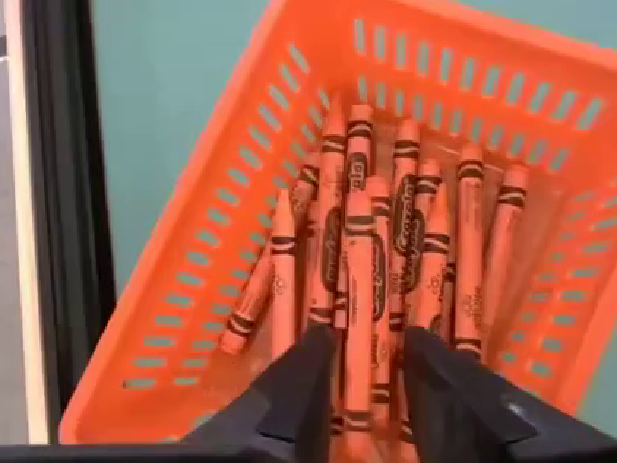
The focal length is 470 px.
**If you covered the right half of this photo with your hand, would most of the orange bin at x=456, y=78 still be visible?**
no

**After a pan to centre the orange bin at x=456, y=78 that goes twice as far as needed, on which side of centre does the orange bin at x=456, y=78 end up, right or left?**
left

